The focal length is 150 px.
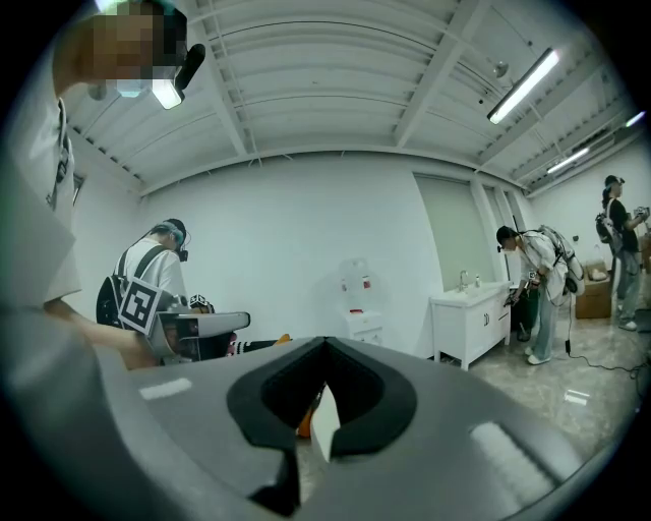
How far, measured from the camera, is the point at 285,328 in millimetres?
1375

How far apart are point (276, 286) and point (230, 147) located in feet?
5.707

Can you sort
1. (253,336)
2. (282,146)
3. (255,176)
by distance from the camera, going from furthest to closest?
1. (255,176)
2. (282,146)
3. (253,336)

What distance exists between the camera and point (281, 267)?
4.805 ft

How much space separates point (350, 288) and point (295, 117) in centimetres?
182.1

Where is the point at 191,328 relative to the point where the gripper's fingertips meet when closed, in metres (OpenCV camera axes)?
(-0.173, 0.037, 0.051)

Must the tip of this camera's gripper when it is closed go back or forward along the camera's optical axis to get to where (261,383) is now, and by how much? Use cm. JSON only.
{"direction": "back", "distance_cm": 5.5}

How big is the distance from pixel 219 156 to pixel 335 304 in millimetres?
2143

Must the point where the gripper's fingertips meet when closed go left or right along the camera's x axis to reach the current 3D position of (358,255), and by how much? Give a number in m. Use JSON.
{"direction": "right", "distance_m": 0.333}

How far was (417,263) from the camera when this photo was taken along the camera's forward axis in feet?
5.145

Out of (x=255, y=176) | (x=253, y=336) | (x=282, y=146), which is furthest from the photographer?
(x=255, y=176)

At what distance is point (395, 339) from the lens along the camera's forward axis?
1423 mm

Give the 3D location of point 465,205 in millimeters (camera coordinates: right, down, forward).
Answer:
(2347, -937, 1997)

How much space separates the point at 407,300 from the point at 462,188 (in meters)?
2.373

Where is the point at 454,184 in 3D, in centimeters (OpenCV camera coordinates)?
(220.5, -130.8, 204.9)

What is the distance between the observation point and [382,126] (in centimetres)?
146.8

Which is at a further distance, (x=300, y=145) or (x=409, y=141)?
(x=409, y=141)

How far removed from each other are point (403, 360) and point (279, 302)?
57.85 inches

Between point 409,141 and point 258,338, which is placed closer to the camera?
point 258,338

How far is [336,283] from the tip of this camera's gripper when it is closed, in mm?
1382

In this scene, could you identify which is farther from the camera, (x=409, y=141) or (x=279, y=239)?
(x=409, y=141)

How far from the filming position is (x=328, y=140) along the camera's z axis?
1.523 m

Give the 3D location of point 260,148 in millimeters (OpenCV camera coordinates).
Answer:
(-740, -1279, 1450)

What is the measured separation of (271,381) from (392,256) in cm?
166.7

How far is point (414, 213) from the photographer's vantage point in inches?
65.72

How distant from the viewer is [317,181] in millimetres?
1640

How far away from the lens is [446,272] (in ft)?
5.648
